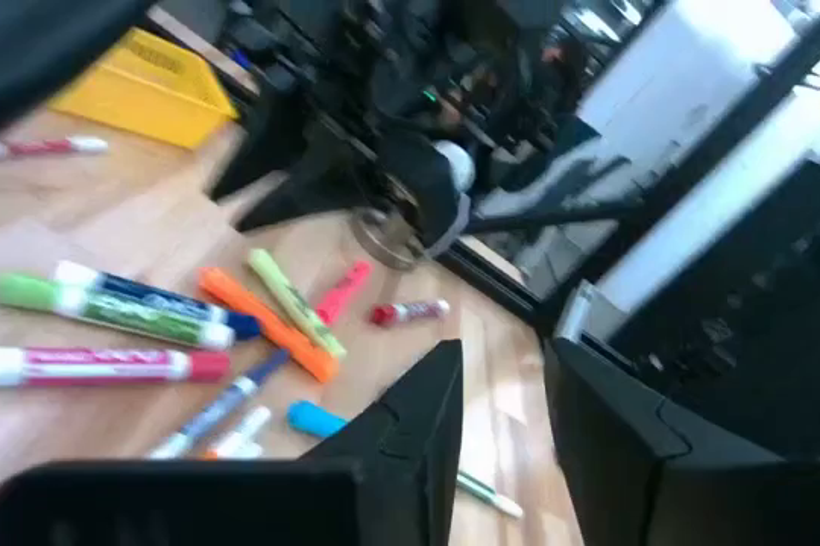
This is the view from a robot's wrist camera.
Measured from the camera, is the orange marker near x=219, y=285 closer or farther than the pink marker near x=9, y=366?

Farther.

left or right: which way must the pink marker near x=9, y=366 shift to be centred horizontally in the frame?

Right.

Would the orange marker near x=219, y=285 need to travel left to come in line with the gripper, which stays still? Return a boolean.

False

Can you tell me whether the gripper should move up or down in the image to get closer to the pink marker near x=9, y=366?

Down.

